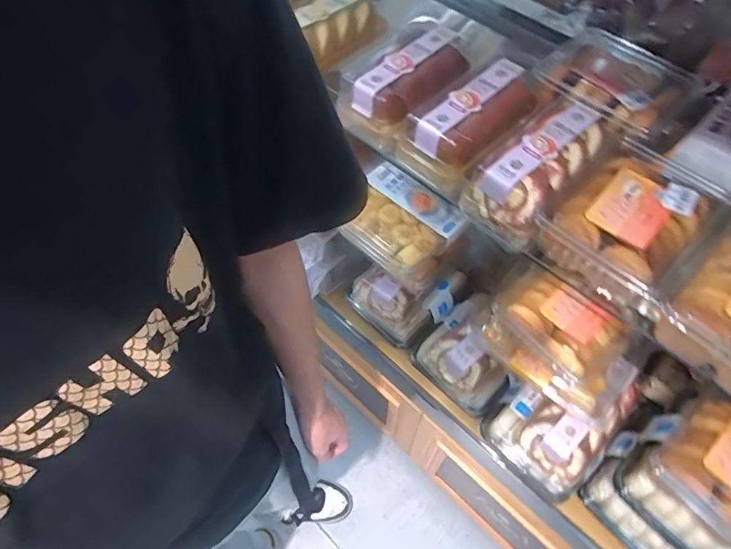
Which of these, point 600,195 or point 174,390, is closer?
point 174,390

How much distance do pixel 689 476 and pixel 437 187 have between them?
451 mm

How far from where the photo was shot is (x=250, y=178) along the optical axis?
11.05 inches

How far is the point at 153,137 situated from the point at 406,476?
118.1cm

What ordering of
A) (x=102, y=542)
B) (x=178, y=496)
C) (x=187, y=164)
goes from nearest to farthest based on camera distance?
(x=187, y=164) → (x=102, y=542) → (x=178, y=496)

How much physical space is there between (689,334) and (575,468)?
273mm

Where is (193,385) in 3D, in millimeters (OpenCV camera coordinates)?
(-99, 64, 273)

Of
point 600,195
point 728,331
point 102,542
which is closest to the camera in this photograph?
point 102,542

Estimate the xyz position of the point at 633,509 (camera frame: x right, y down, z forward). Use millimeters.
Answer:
(372, 326, 637)

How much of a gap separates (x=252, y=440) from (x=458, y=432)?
497 mm

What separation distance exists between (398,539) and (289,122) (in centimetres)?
115.4

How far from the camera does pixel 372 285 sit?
2.495 ft

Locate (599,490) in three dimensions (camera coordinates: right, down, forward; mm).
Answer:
(341, 315, 672)

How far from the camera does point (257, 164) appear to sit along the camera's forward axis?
27.7cm

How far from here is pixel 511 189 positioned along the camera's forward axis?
53.2 centimetres

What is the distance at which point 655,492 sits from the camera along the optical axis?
1.907 ft

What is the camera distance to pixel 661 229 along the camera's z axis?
499 millimetres

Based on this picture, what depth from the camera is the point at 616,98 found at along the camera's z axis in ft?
1.98

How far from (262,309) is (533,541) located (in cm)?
80.7

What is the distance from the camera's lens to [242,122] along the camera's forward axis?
9.92 inches

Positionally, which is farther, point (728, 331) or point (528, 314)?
point (528, 314)

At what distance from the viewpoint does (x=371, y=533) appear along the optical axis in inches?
45.67

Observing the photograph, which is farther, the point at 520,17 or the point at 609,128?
the point at 520,17
